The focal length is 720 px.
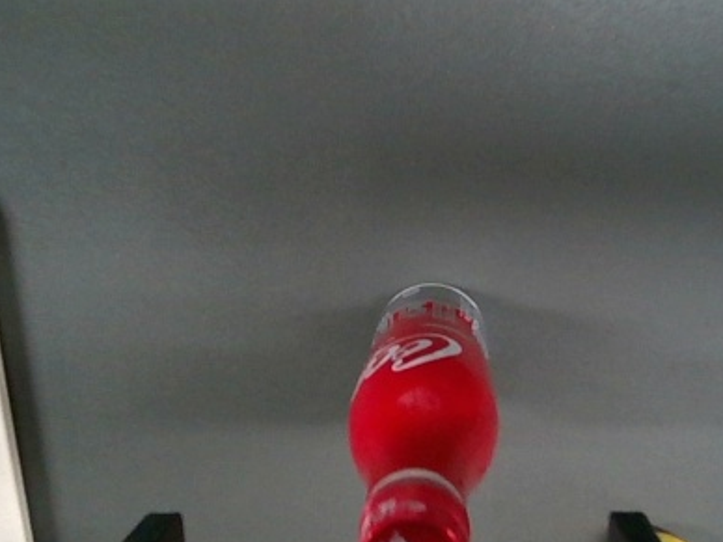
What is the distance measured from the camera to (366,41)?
319 mm

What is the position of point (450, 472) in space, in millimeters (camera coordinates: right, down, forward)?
(24, 55, 194)

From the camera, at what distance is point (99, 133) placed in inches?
13.42

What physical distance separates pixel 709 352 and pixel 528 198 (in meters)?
0.116

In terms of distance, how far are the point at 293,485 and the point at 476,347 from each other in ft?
0.509

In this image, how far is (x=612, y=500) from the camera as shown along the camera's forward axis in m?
0.351

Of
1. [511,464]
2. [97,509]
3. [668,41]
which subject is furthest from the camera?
[97,509]

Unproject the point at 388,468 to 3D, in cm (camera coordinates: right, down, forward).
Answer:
(0.8, 5.5, 19.8)

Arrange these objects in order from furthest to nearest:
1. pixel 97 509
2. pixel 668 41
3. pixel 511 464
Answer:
pixel 97 509, pixel 511 464, pixel 668 41

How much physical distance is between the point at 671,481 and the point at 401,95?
231mm

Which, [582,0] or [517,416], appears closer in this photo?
[582,0]

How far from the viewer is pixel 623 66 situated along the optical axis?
1.010 ft

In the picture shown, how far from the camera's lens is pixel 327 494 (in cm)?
36.8

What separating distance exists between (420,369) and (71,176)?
0.208 meters

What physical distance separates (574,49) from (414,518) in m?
0.226

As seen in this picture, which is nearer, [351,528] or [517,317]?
[517,317]

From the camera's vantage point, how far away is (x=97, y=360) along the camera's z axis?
36.6 centimetres

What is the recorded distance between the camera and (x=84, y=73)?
0.336 meters

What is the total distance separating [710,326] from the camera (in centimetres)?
32.7

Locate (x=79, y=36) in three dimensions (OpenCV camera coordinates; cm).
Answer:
(-12.4, -10.4, 33.3)

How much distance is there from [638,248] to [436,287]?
0.096 meters

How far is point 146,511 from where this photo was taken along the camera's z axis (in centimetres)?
38.1

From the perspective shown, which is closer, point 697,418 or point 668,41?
point 668,41
